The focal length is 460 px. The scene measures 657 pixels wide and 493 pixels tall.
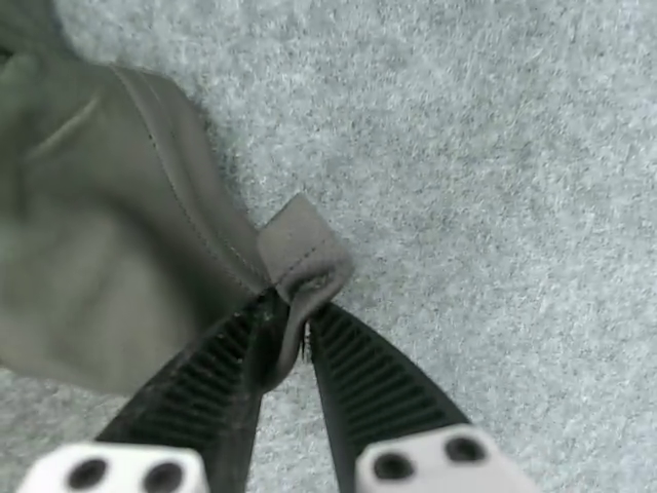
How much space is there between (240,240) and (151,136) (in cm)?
4.0

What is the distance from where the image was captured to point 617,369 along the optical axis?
0.762ft

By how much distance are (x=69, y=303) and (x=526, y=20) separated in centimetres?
18.0

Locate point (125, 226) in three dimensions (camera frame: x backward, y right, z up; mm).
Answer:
(-135, -57, 4)

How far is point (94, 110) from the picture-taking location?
127mm

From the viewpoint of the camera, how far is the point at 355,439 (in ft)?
0.282

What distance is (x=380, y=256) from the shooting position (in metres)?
0.178

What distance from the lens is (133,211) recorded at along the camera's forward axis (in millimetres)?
136

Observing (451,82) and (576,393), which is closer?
(451,82)

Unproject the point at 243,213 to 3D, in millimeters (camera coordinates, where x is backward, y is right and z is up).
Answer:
(-155, -27, 9)

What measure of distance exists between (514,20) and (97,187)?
15.2 centimetres

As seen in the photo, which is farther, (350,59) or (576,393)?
(576,393)

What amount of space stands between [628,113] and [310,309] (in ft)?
0.533

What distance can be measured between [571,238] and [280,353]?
0.475 feet

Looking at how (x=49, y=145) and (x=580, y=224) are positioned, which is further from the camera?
(x=580, y=224)

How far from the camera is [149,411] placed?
3.39 inches

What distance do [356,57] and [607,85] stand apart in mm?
107

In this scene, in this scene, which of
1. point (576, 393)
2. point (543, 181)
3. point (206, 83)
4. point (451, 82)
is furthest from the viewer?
point (576, 393)

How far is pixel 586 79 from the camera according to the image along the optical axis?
183mm

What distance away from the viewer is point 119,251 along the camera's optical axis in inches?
5.29

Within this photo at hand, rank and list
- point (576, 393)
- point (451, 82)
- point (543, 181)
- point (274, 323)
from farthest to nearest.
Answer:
point (576, 393) > point (543, 181) > point (451, 82) > point (274, 323)

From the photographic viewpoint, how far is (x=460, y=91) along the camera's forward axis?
0.171 m

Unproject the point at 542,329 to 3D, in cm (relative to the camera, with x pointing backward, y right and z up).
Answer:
(-21.1, 9.9, -4.0)
